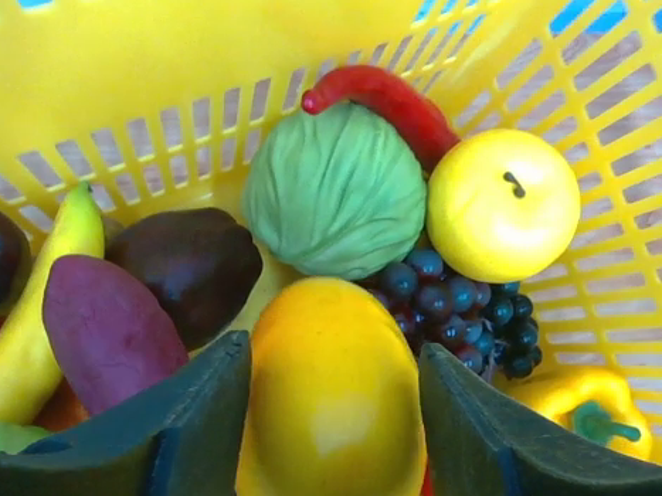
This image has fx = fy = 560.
How far apart are the jaw tips and the yellow oval toy fruit located at [332, 455], in mm?
=> About 30 mm
How much more must the gripper move forward for its fingers to be level with the round green toy cabbage located at [335, 186], in mm?
=> About 124 mm
